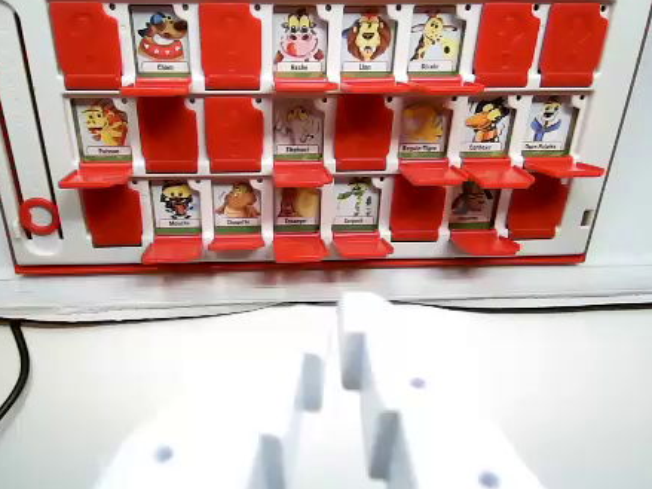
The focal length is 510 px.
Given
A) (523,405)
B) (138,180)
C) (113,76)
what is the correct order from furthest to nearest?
1. (523,405)
2. (138,180)
3. (113,76)

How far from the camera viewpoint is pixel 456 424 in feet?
0.23

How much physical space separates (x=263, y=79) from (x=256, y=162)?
0.04m

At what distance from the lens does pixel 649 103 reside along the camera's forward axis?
35.1 cm

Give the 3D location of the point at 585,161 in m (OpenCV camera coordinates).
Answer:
(0.135, -0.043, 0.286)

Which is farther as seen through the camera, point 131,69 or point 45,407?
point 45,407

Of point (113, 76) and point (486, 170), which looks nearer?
point (113, 76)

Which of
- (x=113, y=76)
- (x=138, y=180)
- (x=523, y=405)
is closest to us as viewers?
(x=113, y=76)

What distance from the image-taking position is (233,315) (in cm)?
28.9

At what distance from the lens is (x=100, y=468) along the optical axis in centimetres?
25.0

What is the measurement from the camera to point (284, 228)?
0.923 ft

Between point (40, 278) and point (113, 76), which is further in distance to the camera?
point (40, 278)

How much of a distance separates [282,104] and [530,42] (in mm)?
120

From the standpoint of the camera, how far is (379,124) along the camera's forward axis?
0.26 metres

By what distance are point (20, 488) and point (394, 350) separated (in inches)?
9.82

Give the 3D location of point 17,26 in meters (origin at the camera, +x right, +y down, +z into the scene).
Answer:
(-0.137, -0.097, 0.220)

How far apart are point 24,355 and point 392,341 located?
0.25 metres

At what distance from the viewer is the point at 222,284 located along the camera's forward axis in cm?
28.3

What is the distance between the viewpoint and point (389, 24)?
0.25m

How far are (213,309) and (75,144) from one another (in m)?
0.11

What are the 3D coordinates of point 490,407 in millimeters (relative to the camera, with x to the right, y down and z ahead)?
(89, 89, 287)

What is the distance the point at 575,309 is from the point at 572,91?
0.413 feet

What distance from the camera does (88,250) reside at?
26.5 centimetres
